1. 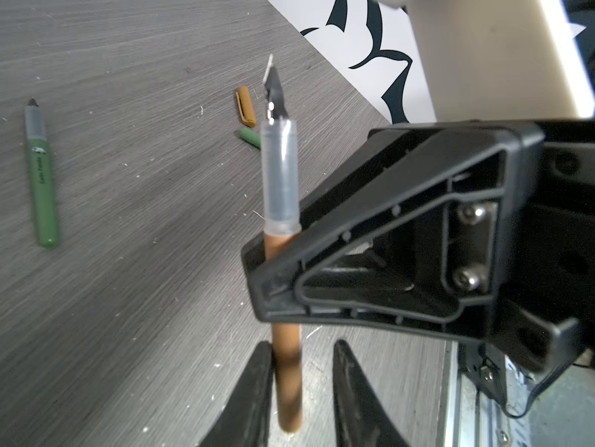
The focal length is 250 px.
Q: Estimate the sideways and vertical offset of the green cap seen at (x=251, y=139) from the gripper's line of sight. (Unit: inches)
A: left 2.2 in; up 1.1 in
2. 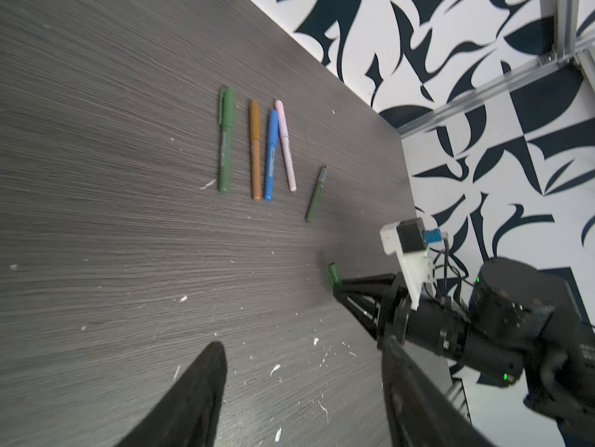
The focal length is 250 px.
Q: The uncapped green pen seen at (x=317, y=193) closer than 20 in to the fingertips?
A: yes
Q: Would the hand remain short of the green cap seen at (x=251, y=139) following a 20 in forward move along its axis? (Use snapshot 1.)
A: no
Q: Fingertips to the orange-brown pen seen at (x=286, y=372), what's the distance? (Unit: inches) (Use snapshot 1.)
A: approximately 0.4 in
